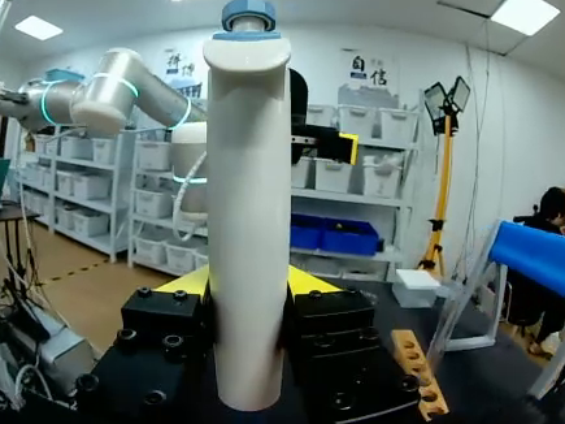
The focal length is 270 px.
Going straight from the pipette at pixel (247,242) to the spot at (446,230) covers 2753 millimeters.
From where the picture was taken, the pipette at pixel (247,242) is about 80 millimeters away.
From where the picture was taken, the spot at (446,230) is about 2314 millimeters away.
As the crow flies, the spot at (43,314) to the spot at (418,359) is 1328 millimeters.
The distance separating the spot at (73,113) and the spot at (426,168) is roughly 2577 millimeters.
The distance separating the spot at (387,232) and the spot at (385,328) is roughly 2036 millimeters.
Of the spot at (73,113) and the spot at (418,359), the more distant from the viewpoint is the spot at (73,113).
